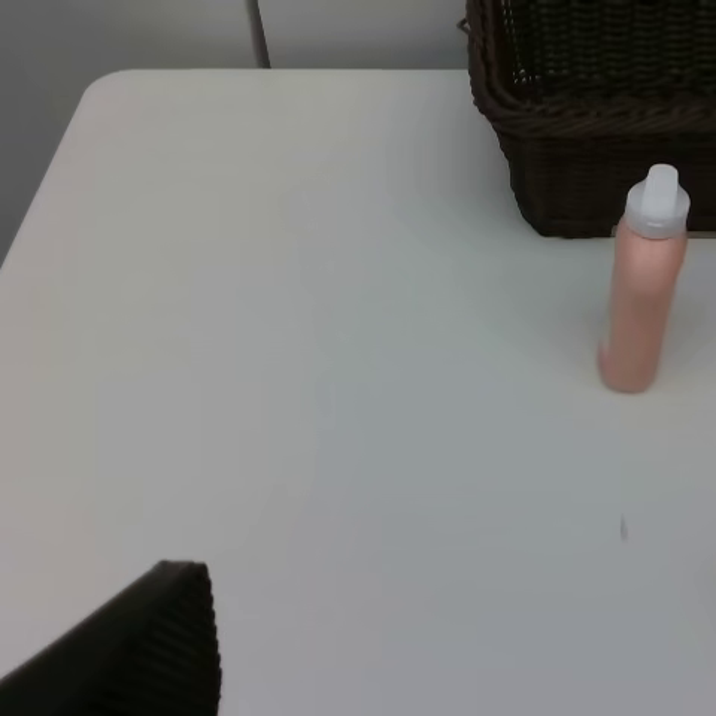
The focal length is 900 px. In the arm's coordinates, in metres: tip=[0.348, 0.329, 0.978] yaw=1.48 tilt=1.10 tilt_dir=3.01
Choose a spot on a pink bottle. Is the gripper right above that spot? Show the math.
Pink bottle: at (646, 293)
Where the gripper would land: below the image
Offset right in the image ≈ 0.085 m
Offset up in the image ≈ 0.232 m
Image right, in the arm's axes = (cos(yaw), sin(yaw)) = (cos(1.48), sin(1.48)) = (0.091, 0.996)
Image up, in the arm's axes = (-sin(yaw), cos(yaw)) = (-0.996, 0.091)
Move = offset right × image right + offset up × image up = 0.085 × (0.091, 0.996) + 0.232 × (-0.996, 0.091) = (-0.223, 0.106) m
Target = tip + move = (0.348, 0.329) + (-0.223, 0.106) = (0.125, 0.435) m
Distance to move = √((-0.223)² + 0.106²) = 0.247 m
Lined up (within 0.02 m)? 0.247 ≥ 0.02, so no
